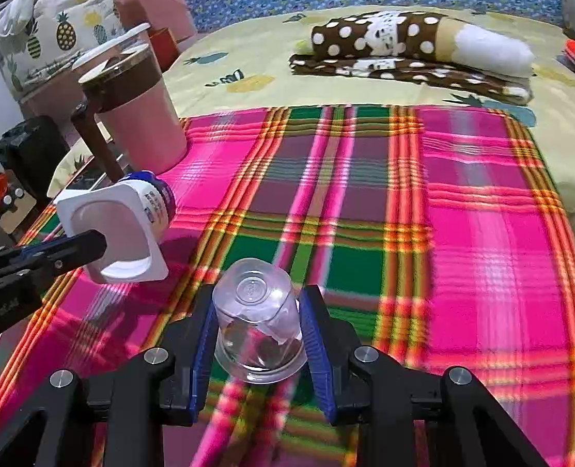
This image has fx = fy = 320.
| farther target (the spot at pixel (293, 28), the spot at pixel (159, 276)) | the spot at pixel (293, 28) |
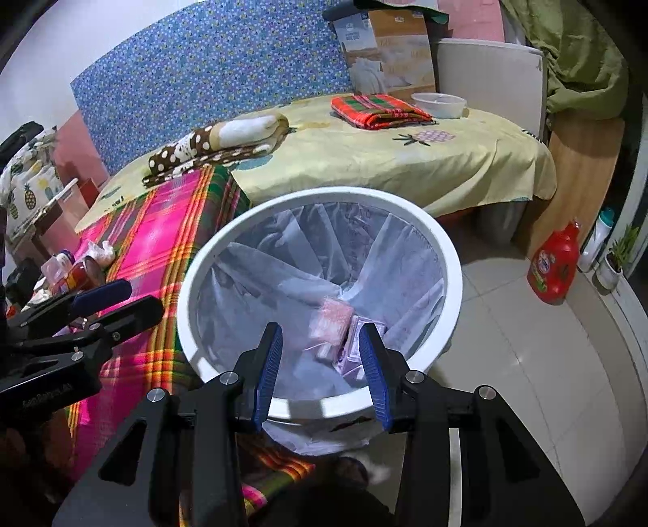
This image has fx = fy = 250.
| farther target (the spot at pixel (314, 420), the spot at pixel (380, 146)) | the spot at pixel (380, 146) |
